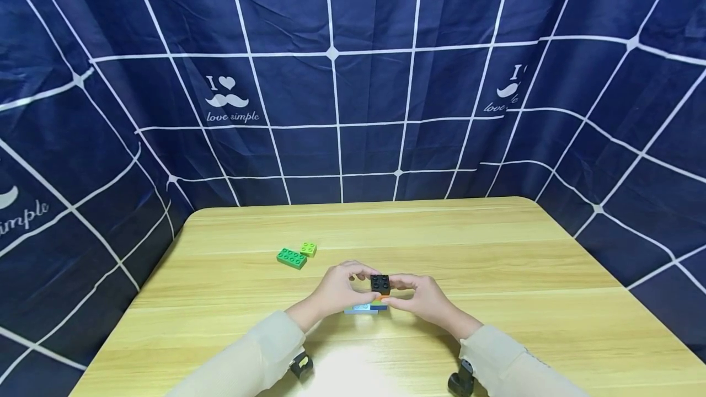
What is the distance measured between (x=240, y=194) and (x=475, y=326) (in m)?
0.64

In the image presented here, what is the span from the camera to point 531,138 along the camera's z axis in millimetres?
650

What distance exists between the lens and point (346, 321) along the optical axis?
1.580ft

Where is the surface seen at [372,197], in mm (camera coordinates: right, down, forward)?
(81, -1, 761)

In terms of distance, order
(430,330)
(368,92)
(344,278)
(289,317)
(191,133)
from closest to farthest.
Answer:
1. (289,317)
2. (344,278)
3. (430,330)
4. (368,92)
5. (191,133)

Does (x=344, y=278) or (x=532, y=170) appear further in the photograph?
(x=532, y=170)

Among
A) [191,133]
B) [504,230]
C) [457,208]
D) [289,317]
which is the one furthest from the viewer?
[457,208]

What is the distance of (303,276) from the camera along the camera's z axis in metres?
0.56

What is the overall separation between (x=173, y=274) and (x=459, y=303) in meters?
0.61

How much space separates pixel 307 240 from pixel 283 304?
0.580ft

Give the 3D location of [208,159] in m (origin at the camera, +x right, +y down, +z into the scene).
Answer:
(-0.339, -0.106, 0.639)

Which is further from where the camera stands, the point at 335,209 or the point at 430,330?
the point at 335,209

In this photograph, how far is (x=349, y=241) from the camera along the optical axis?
25.03 inches

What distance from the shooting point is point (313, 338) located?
466mm

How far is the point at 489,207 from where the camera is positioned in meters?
0.76

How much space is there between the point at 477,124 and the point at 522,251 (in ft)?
1.16

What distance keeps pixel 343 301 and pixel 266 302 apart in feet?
0.65

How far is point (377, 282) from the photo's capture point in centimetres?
43.8

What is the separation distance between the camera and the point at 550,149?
2.165 ft

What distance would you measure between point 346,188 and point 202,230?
403 mm

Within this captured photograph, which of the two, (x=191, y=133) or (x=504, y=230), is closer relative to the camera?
(x=191, y=133)

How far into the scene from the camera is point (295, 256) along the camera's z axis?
23.16 inches

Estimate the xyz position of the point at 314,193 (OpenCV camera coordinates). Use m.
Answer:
(-0.088, -0.013, 0.743)
